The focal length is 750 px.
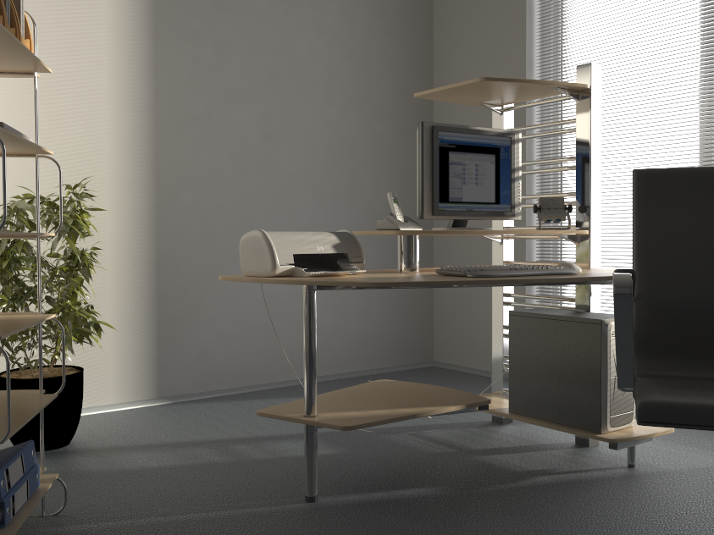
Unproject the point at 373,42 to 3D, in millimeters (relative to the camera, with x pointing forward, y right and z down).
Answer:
(4717, 101, -1415)

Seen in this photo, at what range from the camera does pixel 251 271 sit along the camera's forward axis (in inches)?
100

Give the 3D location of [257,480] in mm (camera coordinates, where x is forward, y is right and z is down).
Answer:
(2679, -356, 759)

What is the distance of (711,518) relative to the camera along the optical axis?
2.30 meters

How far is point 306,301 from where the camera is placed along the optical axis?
2426mm

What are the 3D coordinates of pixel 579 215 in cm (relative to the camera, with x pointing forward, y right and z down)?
(309, 92, -21)

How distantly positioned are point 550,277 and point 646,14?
2.14 m

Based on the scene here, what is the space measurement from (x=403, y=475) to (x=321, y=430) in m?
0.72

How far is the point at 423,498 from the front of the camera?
98.0 inches

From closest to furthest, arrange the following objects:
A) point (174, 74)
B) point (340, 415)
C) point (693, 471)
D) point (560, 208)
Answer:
point (340, 415)
point (693, 471)
point (560, 208)
point (174, 74)

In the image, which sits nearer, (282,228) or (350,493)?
(350,493)

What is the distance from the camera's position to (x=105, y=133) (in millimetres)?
3734

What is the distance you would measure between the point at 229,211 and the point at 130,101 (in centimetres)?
78

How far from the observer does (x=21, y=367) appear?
9.83ft

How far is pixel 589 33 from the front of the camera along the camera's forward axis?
13.6ft

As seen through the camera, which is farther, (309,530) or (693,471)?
(693,471)

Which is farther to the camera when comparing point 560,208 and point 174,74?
point 174,74

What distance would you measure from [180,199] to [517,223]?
1.95 m

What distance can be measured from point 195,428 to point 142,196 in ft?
4.06

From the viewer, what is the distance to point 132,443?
316cm

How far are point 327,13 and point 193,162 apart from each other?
1.28 m

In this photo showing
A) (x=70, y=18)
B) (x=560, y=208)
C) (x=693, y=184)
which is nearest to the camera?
(x=693, y=184)

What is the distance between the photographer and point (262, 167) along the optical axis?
427cm
